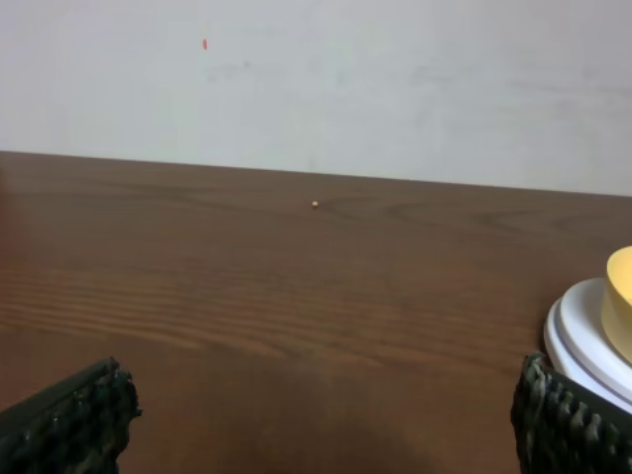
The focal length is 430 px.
<question>What is the distance between the camera and pixel column 131, row 129 in mm? No need to be exact. Don't use digits.</question>
<answer>Six hundred twelve millimetres</answer>
<question>For the log: distance between the single stray bean located at column 315, row 204 and pixel column 166, row 244 in mm? No need to be exact. Don't use digits.</question>
<answer>One hundred eighty-one millimetres</answer>
<question>Estimate the distance between the camera and the single stray bean located at column 315, row 204. I need it in mm. No need to be exact. Don't use digits.</question>
<answer>Five hundred twenty-nine millimetres</answer>
<question>what is distance of pixel column 561, row 163 to the camera
I need it in mm. No need to be exact. Don't use digits.</question>
<answer>Five hundred seventy-one millimetres</answer>
<question>So is pixel column 75, row 390 further from the camera than 42 millimetres, would you say?</question>
<answer>Yes</answer>
